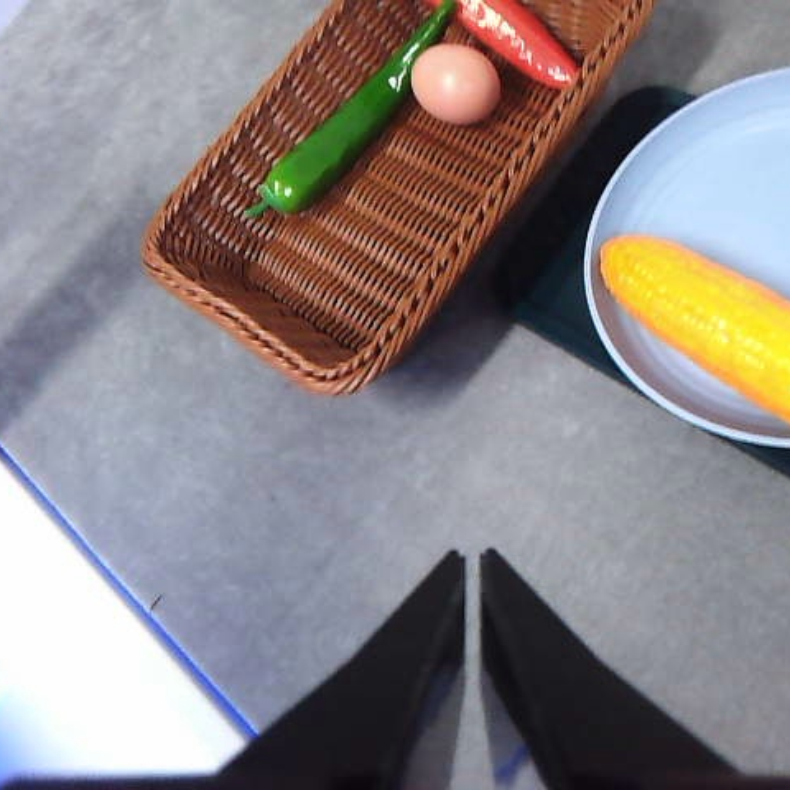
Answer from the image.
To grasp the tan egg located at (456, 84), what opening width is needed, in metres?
A grasp on the tan egg located at (456, 84) requires a jaw opening of about 0.053 metres.
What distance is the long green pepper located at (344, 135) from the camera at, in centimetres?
In this image, the depth of the long green pepper located at (344, 135) is roughly 45.8 centimetres.
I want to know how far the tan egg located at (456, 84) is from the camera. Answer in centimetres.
From the viewpoint of this photo, the tan egg located at (456, 84) is 43.1 centimetres away.
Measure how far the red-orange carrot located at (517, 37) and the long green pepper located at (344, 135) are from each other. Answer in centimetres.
The Euclidean distance from the red-orange carrot located at (517, 37) to the long green pepper located at (344, 135) measures 11.8 centimetres.
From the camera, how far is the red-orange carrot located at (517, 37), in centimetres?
Looking through the camera, the red-orange carrot located at (517, 37) is about 44.0 centimetres away.
